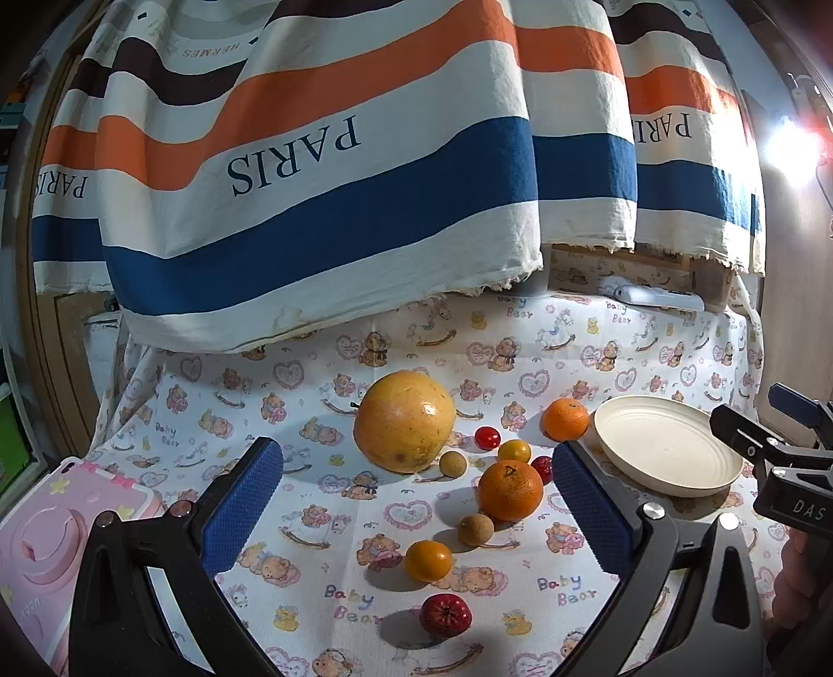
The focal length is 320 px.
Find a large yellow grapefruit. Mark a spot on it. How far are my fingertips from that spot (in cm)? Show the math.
Where the fingertips would meet: at (413, 430), depth ~ 13.1 cm
Large yellow grapefruit: at (405, 421), depth ~ 23.1 cm
Ahead = object depth - fingertip depth = 23.1 - 13.1 = 10.0 cm
Right of the fingertips ~ -0.7 cm
Down from the fingertips ~ 1.9 cm
Total distance = sqrt(ahead**2 + right**2 + down**2) = sqrt(10.0**2 + (-0.7)**2 + 1.9**2) = 10.2 cm
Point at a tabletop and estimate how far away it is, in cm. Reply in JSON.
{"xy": [323, 500], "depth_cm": 22.9}
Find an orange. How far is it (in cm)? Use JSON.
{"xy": [510, 490], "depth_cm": 20.0}
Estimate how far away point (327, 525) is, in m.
0.20
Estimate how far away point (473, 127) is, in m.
0.18
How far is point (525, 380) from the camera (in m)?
0.33
